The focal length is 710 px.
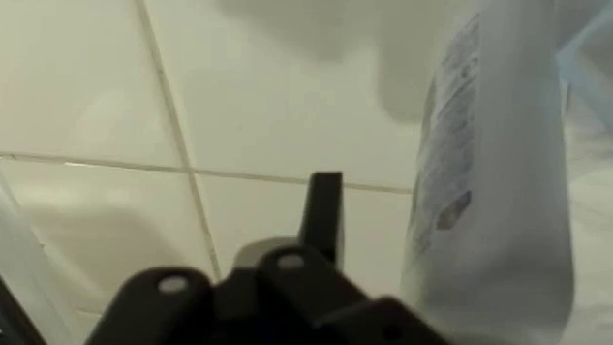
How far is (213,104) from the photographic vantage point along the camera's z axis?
247mm

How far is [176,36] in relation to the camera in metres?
0.228

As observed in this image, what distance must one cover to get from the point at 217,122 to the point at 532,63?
0.128 metres

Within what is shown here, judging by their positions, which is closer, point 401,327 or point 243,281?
point 401,327

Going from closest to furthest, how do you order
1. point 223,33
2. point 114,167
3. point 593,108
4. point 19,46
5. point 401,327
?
point 401,327
point 593,108
point 223,33
point 19,46
point 114,167

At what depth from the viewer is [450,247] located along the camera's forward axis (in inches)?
5.25

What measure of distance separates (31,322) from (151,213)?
168 millimetres

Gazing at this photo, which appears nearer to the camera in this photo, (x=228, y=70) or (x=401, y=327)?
(x=401, y=327)

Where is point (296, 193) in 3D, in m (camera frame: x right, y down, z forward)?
(-0.003, 0.008, 0.274)

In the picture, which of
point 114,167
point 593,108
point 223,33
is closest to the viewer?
point 593,108

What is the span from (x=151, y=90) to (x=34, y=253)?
0.150 meters

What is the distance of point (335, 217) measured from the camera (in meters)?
0.138

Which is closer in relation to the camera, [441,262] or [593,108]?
[441,262]

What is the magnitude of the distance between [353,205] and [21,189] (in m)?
0.143

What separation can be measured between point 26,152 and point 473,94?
0.200 m

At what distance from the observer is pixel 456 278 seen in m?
0.128

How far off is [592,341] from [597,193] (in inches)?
3.73

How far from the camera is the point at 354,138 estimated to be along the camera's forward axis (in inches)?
9.65

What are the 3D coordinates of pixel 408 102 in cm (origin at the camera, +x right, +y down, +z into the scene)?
(3.3, -2.3, 22.6)

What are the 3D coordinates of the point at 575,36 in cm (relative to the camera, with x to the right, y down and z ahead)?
(7.2, -3.6, 18.2)

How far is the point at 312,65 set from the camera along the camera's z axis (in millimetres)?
224

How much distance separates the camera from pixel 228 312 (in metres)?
0.117

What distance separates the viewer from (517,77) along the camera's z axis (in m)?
0.154
